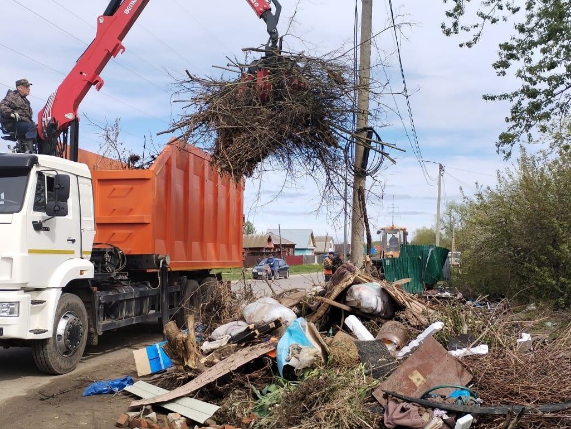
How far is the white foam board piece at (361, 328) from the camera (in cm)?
701.2
